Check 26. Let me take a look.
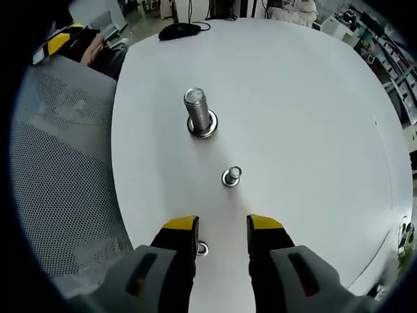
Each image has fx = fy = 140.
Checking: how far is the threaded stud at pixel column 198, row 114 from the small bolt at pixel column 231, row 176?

7.1 cm

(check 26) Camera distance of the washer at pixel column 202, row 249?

13.5 cm

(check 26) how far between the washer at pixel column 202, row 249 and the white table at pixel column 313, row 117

24.6 cm

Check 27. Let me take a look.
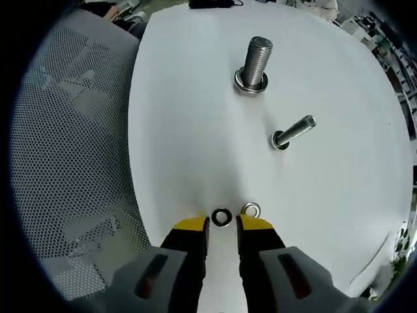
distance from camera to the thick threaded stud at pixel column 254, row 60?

9.2 cm

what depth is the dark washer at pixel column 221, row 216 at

12.4 cm

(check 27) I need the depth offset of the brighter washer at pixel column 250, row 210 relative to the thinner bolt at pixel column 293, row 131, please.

3.2 cm

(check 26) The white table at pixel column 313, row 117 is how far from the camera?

17.6 cm

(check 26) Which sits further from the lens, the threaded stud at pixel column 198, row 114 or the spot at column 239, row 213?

the spot at column 239, row 213

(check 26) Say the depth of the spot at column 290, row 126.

17.2 cm

